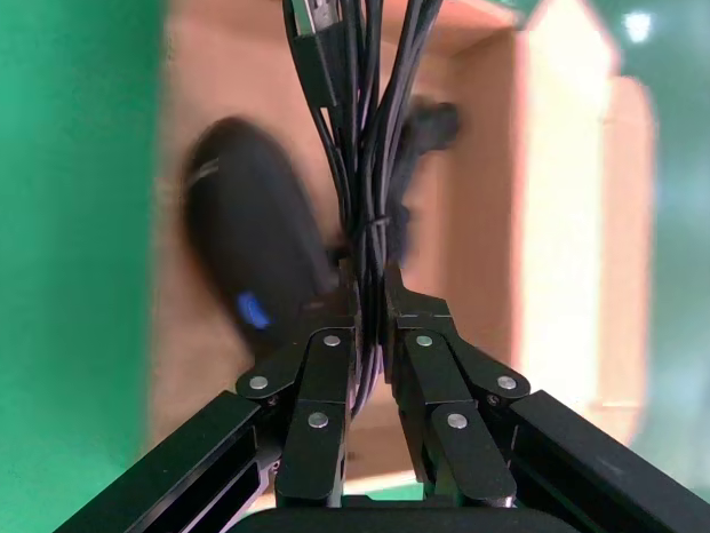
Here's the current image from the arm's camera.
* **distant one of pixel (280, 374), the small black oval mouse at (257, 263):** The small black oval mouse at (257, 263).
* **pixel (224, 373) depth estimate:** 232 millimetres.
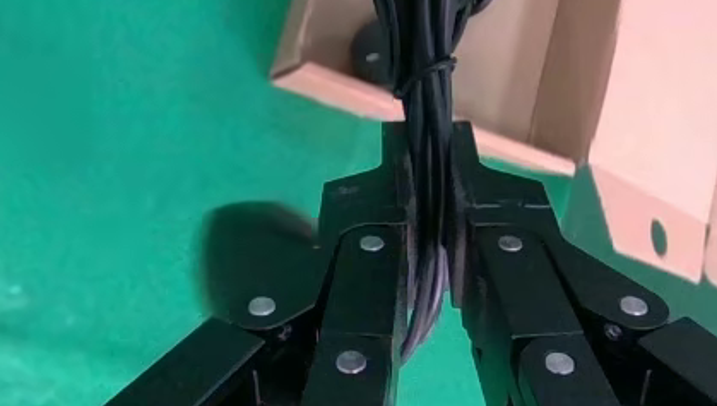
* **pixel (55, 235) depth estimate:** 370 millimetres.
